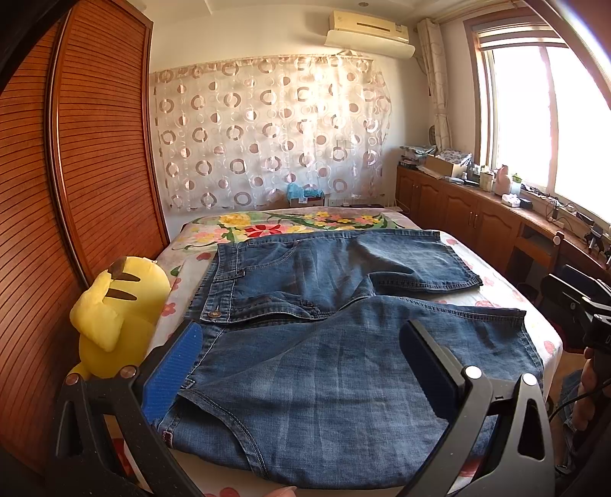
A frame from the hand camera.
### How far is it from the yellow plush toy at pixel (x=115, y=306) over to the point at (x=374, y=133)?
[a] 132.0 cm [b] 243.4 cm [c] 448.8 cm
[b]

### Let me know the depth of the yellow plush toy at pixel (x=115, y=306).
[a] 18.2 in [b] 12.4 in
[a]

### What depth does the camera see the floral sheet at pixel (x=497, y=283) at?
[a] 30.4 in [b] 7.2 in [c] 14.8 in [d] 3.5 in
[c]

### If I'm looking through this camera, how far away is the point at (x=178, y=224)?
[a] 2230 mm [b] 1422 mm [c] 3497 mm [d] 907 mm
[a]

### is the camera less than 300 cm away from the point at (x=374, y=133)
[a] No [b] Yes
[b]

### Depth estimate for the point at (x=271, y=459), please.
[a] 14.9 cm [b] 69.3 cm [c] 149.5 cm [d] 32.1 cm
[a]

